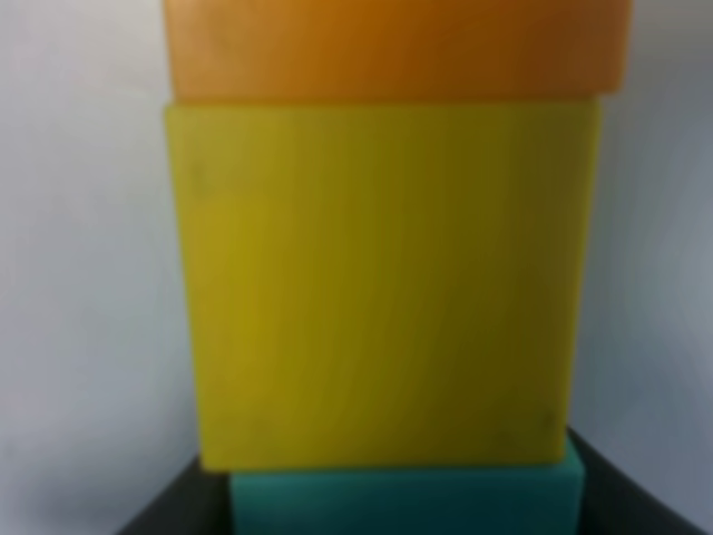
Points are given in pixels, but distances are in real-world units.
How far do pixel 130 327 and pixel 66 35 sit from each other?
0.153 ft

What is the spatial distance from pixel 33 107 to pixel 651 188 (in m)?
0.096

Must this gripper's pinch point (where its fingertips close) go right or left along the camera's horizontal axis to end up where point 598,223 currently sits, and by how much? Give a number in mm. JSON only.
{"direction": "right", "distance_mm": 38}

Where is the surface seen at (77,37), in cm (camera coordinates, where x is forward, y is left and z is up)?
(9.7, 4.0, 3.3)

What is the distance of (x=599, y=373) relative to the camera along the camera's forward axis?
0.408 feet

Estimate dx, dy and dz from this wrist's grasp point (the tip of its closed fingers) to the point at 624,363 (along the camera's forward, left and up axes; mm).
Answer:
(3, -45, 13)

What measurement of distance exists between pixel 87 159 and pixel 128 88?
1.3 centimetres

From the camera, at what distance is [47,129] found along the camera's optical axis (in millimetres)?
102

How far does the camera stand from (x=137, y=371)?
118 millimetres

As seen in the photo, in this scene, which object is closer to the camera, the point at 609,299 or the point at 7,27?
the point at 7,27

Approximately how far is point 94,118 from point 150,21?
1.7 cm

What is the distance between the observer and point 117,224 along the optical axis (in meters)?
0.108

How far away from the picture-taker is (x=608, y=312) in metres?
0.120

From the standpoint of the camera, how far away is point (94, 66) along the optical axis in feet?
0.324

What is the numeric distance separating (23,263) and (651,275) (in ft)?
0.340

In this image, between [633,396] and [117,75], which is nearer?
[117,75]

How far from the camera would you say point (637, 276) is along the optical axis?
117 millimetres

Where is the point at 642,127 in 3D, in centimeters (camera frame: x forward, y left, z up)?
(10.8, -4.5, 2.2)

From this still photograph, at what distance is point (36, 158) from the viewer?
0.339 ft

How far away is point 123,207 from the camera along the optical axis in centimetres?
10.7

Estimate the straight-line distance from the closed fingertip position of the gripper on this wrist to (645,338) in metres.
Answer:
0.052

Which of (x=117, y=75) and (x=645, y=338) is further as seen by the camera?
(x=645, y=338)

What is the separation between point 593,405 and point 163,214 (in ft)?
0.273

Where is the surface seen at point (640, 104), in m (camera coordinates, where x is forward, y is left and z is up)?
(0.107, -0.044, 0.026)
